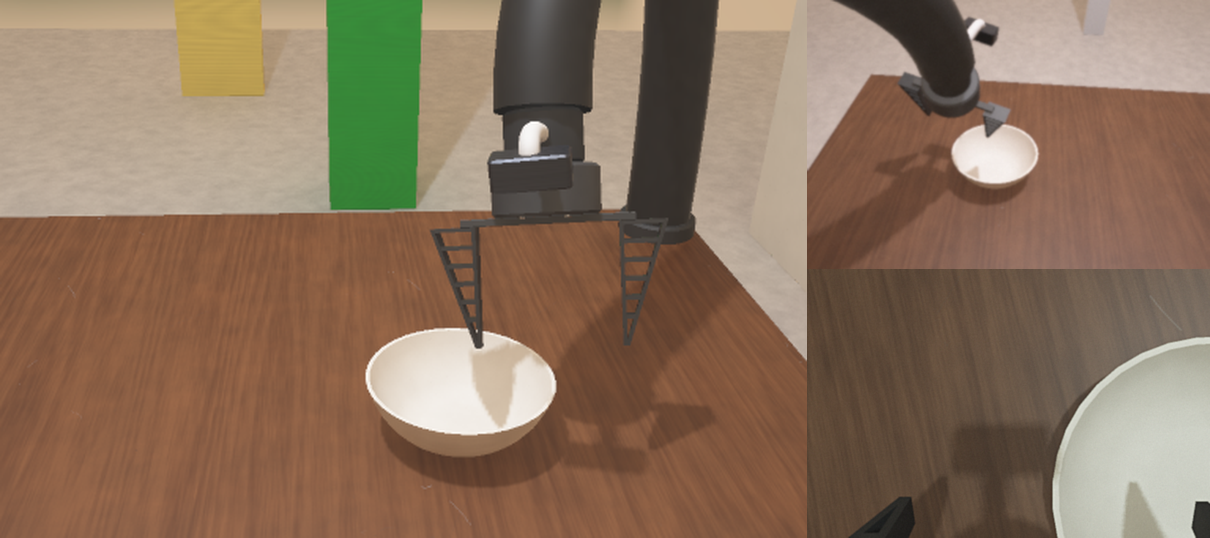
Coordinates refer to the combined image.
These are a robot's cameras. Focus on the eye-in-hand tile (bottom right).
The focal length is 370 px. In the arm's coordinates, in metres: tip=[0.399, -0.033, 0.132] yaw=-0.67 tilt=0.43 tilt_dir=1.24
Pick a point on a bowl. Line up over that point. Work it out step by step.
Bowl: pixel (1202, 444)
Where the gripper would land: (1068, 483)
Offset right in the image ≈ 0.073 m
Offset up in the image ≈ 0.017 m
Image right, in the arm's axes = (cos(yaw), sin(yaw)) = (cos(-0.67), sin(-0.67)) = (0.784, -0.621)
Image up, in the arm's axes = (-sin(yaw), cos(yaw)) = (0.621, 0.784)
Move = offset right * image right + offset up * image up = 0.073 * (0.784, -0.621) + 0.017 * (0.621, 0.784) = (0.068, -0.032) m
Goal = tip + move = (0.399, -0.033) + (0.068, -0.032) = (0.467, -0.065) m
Length of the move = sqrt(0.068^2 + (-0.032)^2) = 0.075 m
Already lined up (within 0.02 m)? 0.075 >= 0.02, so no
